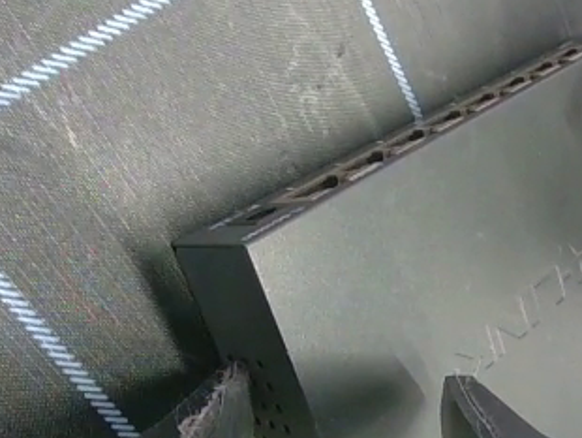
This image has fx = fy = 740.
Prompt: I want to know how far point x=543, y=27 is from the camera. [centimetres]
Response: approximately 22.2 cm

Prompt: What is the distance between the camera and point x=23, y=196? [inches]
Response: approximately 5.1 in

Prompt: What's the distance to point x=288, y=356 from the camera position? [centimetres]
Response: approximately 13.1 cm

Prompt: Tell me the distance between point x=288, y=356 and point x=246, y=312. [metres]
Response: approximately 0.011 m

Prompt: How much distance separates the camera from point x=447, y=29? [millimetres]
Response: approximately 195 mm

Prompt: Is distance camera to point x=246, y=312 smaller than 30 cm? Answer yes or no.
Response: yes

